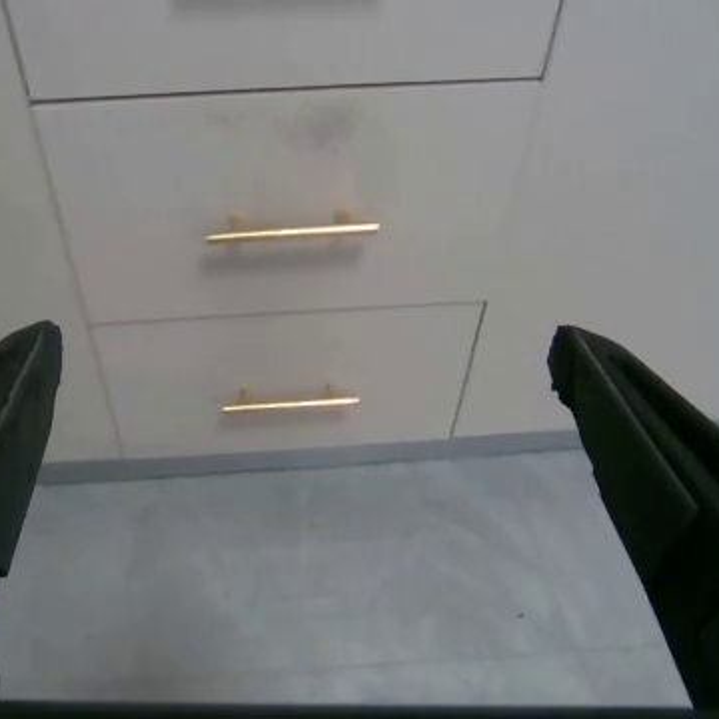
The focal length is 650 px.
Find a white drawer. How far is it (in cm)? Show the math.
Location: (108, 48)
Opposite edges: (20, 49), (546, 49)
Apparent span = 546 - 20 = 526 px
Actual span: about 40.9 cm
Depth = focal length * actual span / apparent span = 650 * 40.9 / 526 = 50.5 cm
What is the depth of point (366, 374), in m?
0.767
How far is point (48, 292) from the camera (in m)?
0.643
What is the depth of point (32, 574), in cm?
77.3
